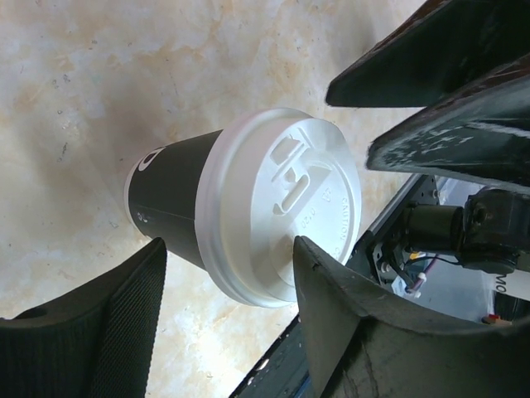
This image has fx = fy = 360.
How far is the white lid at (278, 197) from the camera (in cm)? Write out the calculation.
Physical span ≈ 8.2 cm
Edge pixels: (278, 109), (278, 306)
Span in pixels = 306 - 109 = 197 px
Depth = focal length × physical span / span in pixels = 360 × 8.2 / 197 = 15.0 cm
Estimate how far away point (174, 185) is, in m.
0.164
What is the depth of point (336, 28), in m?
0.362
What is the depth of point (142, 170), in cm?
20.6
